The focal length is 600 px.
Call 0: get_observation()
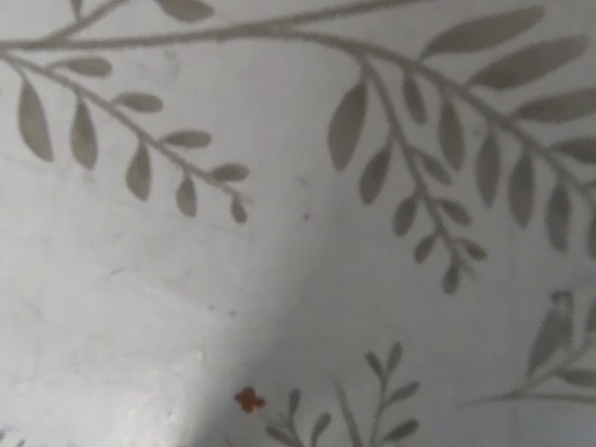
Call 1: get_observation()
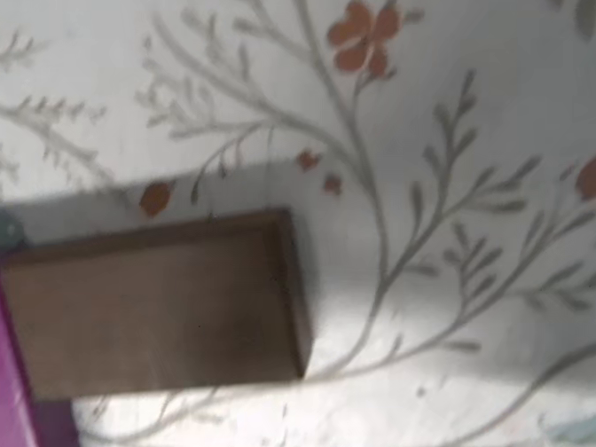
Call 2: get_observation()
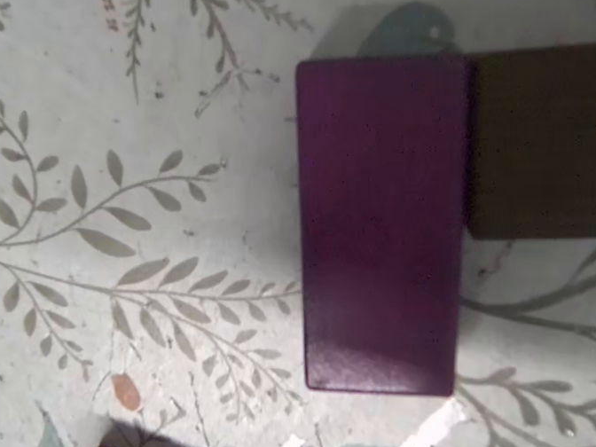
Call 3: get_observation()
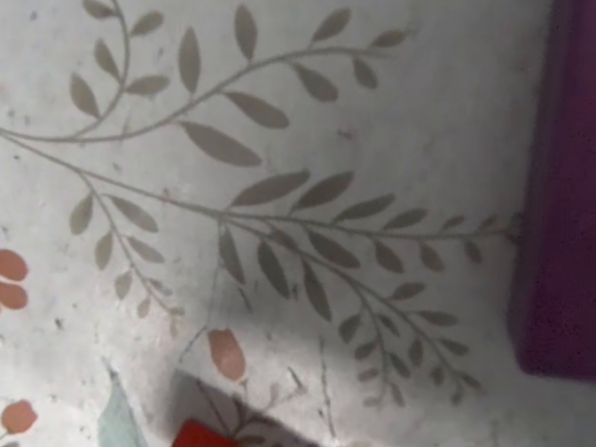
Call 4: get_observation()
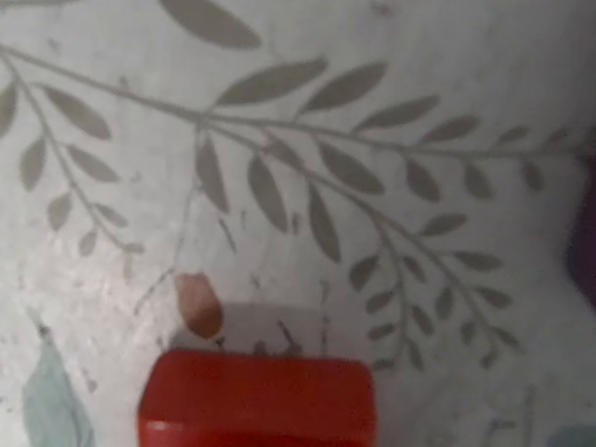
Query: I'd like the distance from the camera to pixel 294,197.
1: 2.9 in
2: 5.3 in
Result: 1
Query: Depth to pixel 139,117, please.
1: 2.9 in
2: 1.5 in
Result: 1
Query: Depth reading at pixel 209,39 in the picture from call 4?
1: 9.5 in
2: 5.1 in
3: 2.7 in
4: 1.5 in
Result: 3
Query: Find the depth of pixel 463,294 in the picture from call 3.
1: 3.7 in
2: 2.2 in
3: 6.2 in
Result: 1
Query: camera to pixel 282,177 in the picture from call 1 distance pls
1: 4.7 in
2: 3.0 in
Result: 1
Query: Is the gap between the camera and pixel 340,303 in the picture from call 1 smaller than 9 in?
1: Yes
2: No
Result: 1
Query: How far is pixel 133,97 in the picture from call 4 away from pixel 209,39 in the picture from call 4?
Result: 0.5 in.
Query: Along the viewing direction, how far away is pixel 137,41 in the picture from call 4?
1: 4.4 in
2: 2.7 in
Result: 2
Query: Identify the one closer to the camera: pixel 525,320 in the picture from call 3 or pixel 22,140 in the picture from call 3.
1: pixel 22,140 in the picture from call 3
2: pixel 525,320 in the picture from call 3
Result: 2
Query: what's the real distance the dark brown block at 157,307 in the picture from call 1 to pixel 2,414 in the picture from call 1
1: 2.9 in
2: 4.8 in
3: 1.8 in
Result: 3
